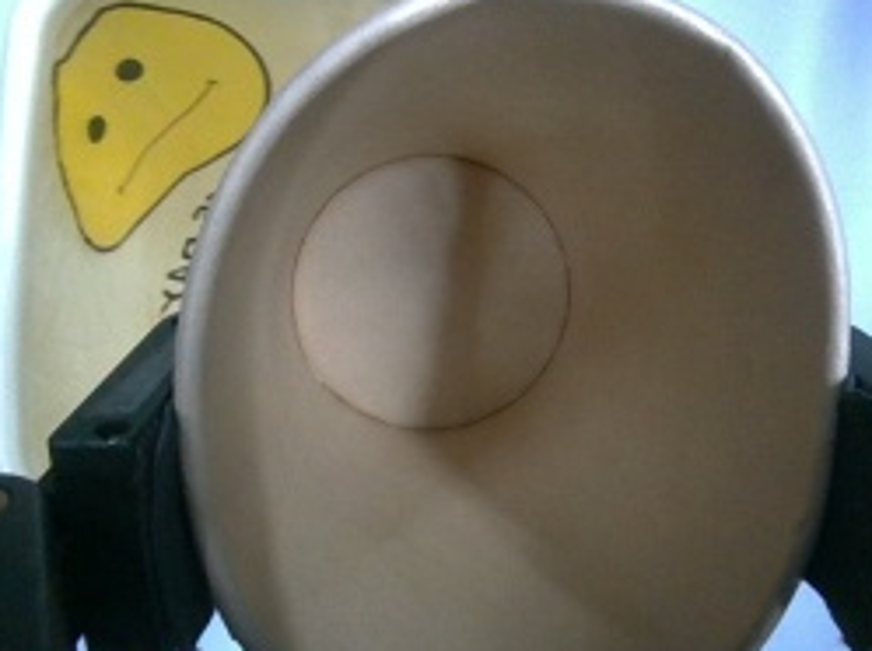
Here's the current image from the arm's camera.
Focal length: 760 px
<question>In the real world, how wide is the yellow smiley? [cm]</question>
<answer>Side to side, the width of the yellow smiley is about 6.4 cm.</answer>
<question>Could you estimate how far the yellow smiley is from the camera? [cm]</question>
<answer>Looking through the camera, the yellow smiley is about 22.7 cm away.</answer>
